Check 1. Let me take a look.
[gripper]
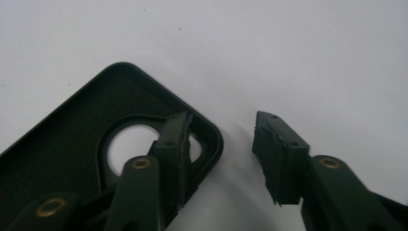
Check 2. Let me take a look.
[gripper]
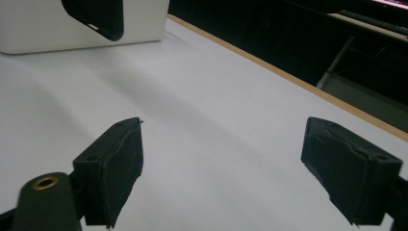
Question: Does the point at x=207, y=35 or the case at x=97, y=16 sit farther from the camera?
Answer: point at x=207, y=35

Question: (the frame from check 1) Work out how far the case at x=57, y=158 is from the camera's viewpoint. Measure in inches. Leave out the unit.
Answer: 4.1

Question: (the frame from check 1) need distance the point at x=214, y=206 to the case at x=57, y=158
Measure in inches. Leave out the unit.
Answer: 3.2

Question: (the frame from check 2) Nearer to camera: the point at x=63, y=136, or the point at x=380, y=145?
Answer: point at x=63, y=136

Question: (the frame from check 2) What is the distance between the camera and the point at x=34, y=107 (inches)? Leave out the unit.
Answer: 8.4

